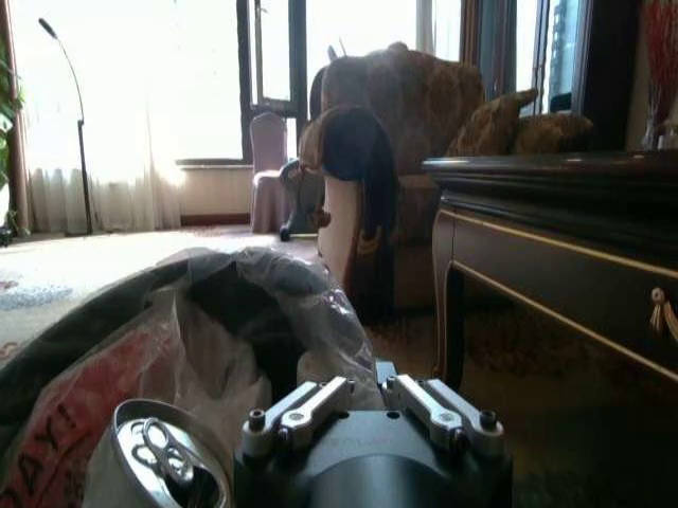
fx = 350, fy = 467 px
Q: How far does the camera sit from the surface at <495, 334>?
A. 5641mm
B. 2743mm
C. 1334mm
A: C
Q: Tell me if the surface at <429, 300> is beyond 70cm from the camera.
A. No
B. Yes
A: B
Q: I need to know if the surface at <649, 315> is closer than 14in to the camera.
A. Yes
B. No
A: B
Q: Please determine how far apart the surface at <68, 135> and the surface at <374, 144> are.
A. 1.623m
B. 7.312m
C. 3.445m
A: C
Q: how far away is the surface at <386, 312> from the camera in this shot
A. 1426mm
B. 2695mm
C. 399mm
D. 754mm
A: A
